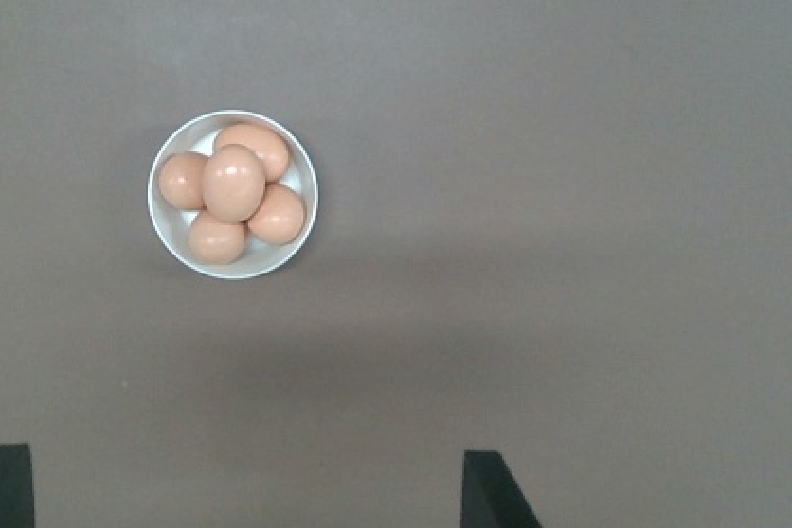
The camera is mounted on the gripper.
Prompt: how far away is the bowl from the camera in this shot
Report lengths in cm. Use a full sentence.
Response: Judging by eye, the bowl is 52.6 centimetres from the camera.

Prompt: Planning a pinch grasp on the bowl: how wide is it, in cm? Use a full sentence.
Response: Side to side, the width of the bowl is about 12.2 centimetres.

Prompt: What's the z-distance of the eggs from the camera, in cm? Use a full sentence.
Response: The eggs are at a depth of 50.5 centimetres.

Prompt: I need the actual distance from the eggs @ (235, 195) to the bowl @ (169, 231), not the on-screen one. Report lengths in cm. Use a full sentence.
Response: The segment joining the eggs and the bowl has a length of 6.0 centimetres.

